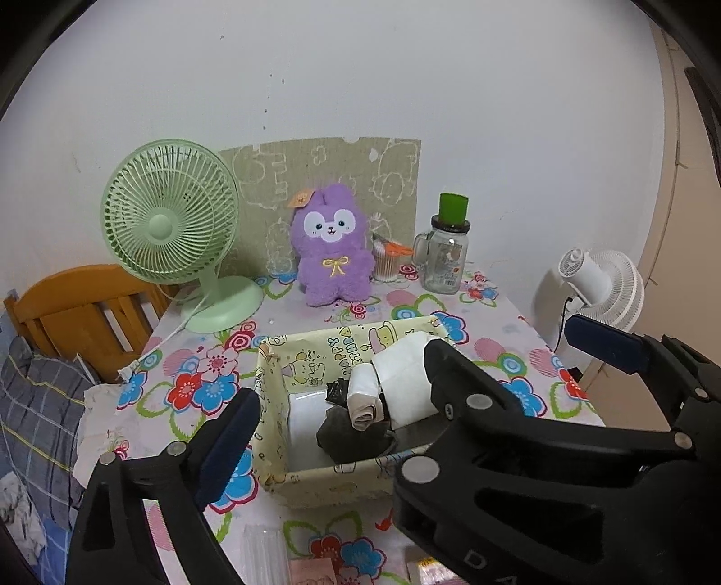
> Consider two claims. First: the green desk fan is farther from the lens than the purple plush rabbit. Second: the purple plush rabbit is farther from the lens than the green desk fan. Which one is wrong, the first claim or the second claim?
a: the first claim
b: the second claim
a
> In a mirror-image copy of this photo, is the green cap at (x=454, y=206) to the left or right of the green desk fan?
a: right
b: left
b
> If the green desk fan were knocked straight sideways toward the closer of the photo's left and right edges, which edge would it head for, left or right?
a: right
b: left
b
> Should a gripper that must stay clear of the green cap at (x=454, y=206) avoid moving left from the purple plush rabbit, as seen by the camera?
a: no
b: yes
a
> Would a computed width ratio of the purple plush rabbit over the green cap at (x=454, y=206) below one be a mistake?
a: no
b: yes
b
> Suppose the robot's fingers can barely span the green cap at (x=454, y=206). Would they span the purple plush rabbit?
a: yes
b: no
b
